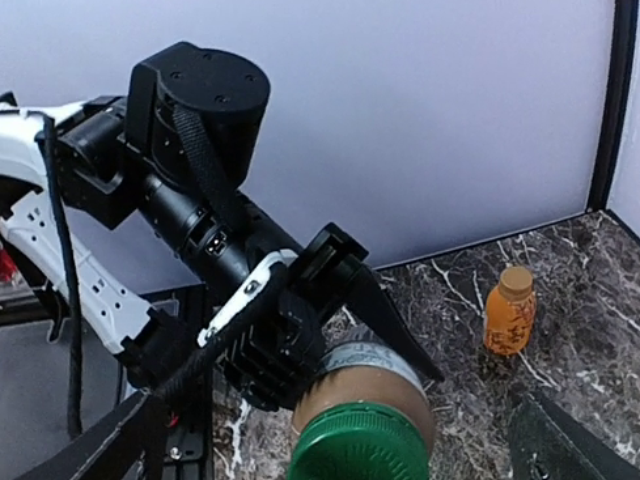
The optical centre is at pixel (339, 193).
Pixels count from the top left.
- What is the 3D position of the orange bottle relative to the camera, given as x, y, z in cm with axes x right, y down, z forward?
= (20.1, 12.8, 48.2)
